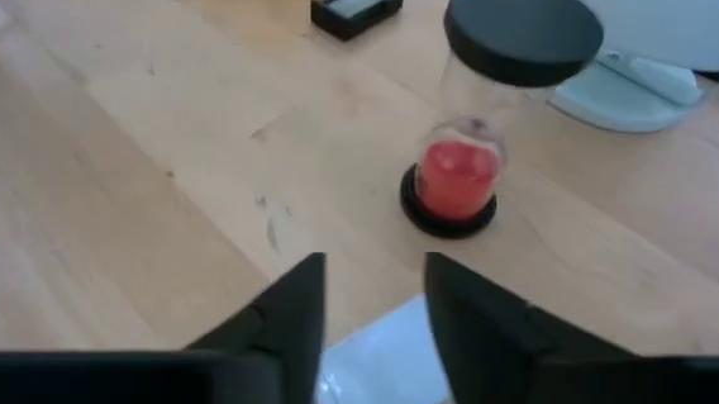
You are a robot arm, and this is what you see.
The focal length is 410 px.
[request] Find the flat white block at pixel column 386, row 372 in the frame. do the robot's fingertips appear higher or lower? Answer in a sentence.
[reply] The robot's fingertips are higher in the frame.
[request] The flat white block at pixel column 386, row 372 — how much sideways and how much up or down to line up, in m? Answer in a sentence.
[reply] The in-plane displacement between the gripper axis and the flat white block at pixel column 386, row 372 amounts to 0.008 m right and 0.050 m down.
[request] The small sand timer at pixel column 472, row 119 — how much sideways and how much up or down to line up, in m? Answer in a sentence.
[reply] The in-plane displacement between the gripper axis and the small sand timer at pixel column 472, row 119 amounts to 0.038 m right and 0.030 m up.
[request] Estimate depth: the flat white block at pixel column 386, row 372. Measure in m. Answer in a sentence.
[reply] The camera is separated from the flat white block at pixel column 386, row 372 by 0.141 m.
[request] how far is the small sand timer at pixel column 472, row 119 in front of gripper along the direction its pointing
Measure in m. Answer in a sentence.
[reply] Along where the gripper points, the separation between its tips and the small sand timer at pixel column 472, row 119 is 0.050 m.
